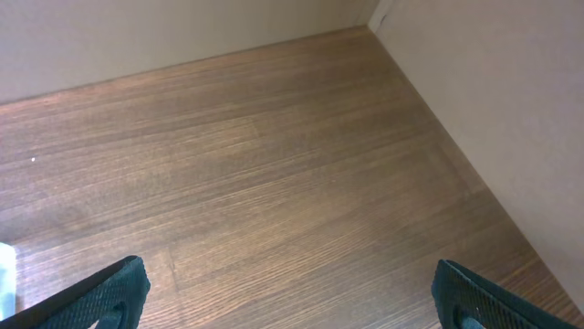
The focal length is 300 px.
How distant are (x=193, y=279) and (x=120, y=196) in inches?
5.82

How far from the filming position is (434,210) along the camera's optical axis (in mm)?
449

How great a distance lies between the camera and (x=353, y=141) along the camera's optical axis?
0.482m

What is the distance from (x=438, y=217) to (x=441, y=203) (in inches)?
1.02

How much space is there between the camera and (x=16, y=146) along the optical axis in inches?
15.61

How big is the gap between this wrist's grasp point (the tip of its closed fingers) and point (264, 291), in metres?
0.297

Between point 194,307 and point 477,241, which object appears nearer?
point 194,307

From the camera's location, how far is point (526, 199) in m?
0.436

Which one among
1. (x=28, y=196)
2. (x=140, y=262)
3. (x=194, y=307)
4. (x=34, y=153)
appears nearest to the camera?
(x=140, y=262)

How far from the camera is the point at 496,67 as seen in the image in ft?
1.370

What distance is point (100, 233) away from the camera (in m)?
0.365

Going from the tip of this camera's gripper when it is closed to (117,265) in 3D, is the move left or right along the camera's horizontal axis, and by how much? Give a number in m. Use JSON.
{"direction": "left", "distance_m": 0.048}

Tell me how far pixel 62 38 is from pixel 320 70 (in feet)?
1.268

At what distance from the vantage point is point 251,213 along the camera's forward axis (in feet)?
1.325

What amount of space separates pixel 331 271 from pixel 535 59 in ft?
1.236

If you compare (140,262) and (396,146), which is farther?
(396,146)

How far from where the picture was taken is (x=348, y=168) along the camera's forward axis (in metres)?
0.458

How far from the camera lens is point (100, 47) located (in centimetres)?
41.2

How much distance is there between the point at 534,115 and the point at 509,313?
446 millimetres

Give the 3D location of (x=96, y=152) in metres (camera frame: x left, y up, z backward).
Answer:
(0.269, 0.016, -0.410)

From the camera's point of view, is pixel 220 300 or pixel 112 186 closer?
pixel 220 300

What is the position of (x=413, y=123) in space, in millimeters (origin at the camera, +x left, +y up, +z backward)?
(-219, 70, -518)

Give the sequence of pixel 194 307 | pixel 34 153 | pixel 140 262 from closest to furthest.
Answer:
pixel 140 262 → pixel 194 307 → pixel 34 153

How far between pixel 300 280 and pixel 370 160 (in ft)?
0.703

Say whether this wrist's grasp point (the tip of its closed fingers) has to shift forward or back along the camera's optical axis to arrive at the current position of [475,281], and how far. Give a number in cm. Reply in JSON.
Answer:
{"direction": "back", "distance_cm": 1.9}

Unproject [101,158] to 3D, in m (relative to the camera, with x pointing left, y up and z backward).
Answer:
(0.260, 0.007, -0.407)

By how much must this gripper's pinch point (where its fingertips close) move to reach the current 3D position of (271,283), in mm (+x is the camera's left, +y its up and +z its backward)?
(22, -115, -274)
